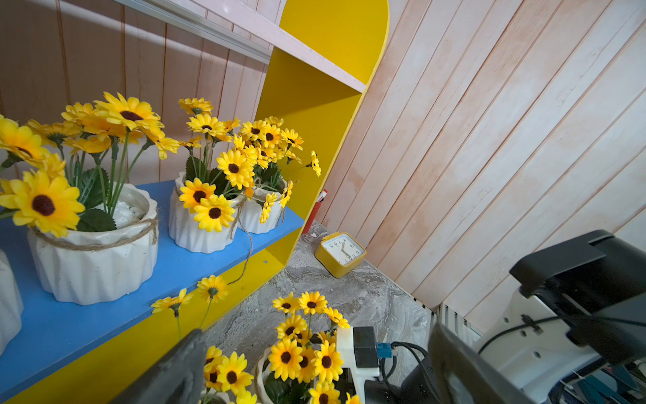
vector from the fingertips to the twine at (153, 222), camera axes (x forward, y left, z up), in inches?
(5.0, 6.3, 1.4)
